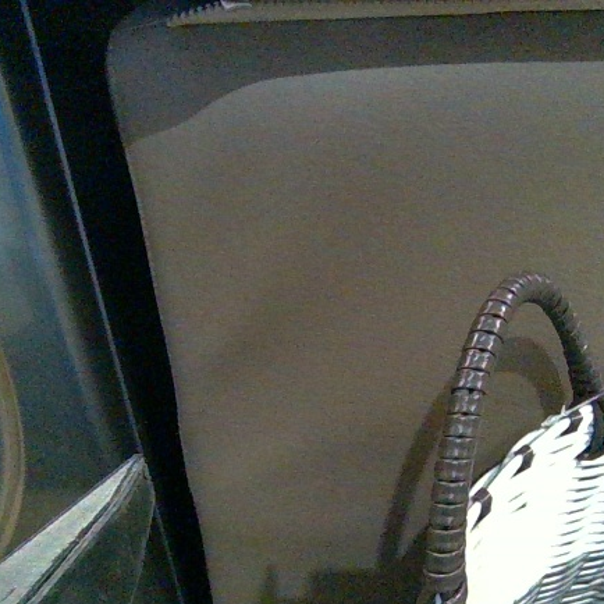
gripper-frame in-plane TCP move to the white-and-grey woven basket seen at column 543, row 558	Right by 110 millimeters; down by 178 millimeters
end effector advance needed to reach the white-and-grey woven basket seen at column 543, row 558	121 millimeters
